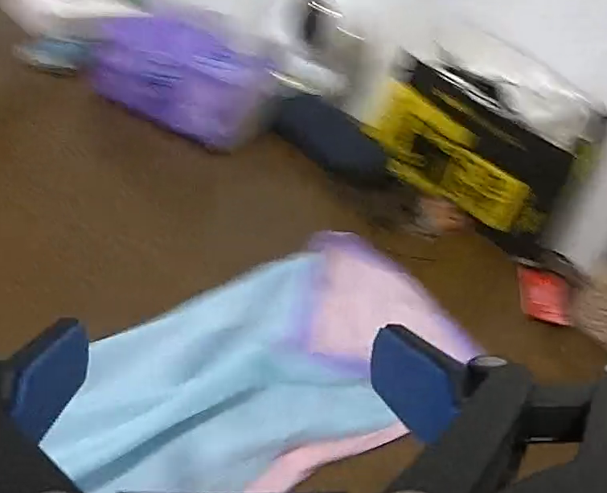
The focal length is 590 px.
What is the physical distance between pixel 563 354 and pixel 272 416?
0.829ft

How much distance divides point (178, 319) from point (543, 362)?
0.263m

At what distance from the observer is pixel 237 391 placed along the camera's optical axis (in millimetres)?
305

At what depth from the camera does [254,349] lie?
13.03 inches

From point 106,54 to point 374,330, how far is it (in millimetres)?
322

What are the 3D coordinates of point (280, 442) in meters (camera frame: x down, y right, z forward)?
(0.098, -0.010, 0.288)

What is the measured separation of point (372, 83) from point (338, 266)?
309 mm

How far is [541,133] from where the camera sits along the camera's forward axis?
474 millimetres

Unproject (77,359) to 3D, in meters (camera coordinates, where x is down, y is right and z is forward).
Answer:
(0.024, -0.046, 0.117)

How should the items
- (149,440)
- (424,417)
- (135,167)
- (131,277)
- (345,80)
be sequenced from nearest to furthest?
(424,417), (149,440), (131,277), (135,167), (345,80)

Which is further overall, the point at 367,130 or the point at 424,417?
the point at 367,130

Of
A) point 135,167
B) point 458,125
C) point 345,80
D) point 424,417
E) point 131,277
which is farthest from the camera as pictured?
point 345,80

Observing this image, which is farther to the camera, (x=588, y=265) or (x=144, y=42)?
(x=588, y=265)

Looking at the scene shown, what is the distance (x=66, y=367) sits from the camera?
112mm

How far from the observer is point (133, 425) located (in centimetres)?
26.7

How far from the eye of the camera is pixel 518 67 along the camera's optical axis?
50.2 cm

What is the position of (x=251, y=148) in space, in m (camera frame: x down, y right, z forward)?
(-0.084, -0.044, 0.511)

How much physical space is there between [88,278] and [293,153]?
0.253 m

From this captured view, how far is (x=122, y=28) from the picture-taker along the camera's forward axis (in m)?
0.472

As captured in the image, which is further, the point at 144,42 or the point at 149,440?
the point at 144,42

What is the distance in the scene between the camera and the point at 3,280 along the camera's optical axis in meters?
0.306

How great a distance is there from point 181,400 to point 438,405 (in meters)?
0.204

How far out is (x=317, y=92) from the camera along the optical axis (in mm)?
596
